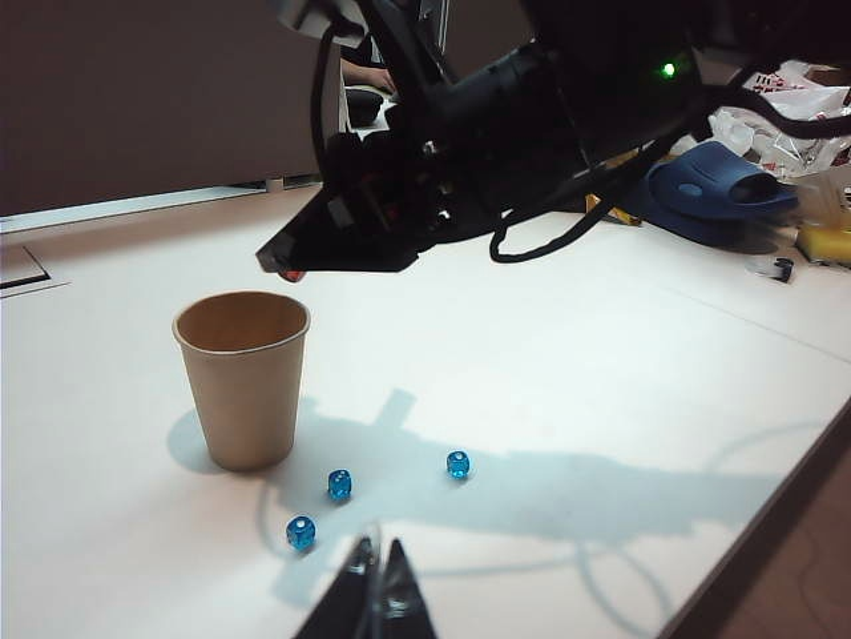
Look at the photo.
Query: so is the tan paper cup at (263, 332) left of the tool tip or what
Result: yes
Query: How far forward must the end effector still travel before its fingertips draw even with the tan paper cup, in m? Digits only.
Result: 0.273
